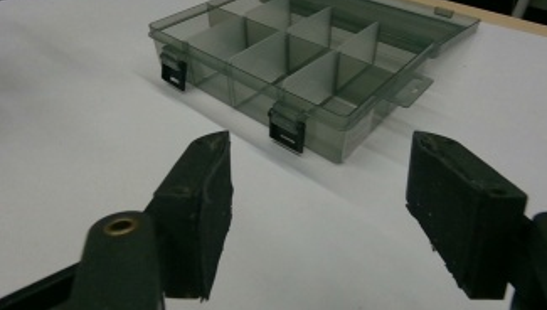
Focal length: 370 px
* **pixel x=125, y=206 vs pixel x=537, y=307 nearer:** Pixel x=537, y=307
* **larger camera distance pixel x=295, y=305 or pixel x=492, y=152:** Pixel x=492, y=152
* **sensor-to-pixel x=135, y=204 distance:** 0.219 m
* **viewer distance to pixel x=246, y=199:** 0.220 m
* **est. distance pixel x=135, y=204 to pixel x=436, y=189:** 0.179 m
